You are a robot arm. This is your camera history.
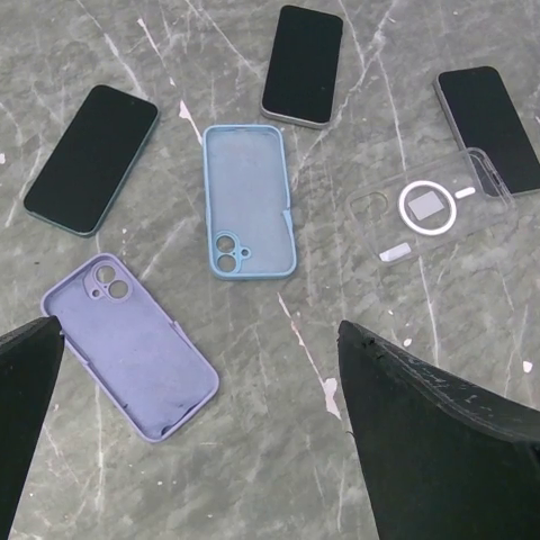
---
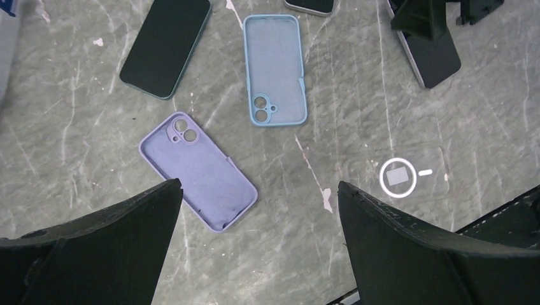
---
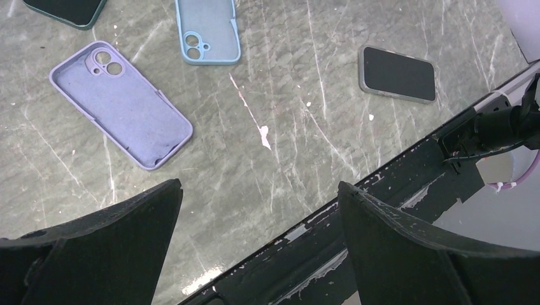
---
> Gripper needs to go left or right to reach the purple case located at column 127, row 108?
left
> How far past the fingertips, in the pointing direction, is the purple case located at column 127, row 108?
158 mm
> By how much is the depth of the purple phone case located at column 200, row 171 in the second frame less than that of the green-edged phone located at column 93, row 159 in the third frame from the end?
94 mm
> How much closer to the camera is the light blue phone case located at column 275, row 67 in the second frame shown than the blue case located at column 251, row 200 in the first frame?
74 mm
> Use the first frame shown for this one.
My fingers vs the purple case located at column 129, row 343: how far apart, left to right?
66 mm left
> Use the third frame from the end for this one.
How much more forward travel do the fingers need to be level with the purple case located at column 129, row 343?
124 mm
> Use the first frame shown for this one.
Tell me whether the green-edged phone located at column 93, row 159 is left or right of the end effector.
left
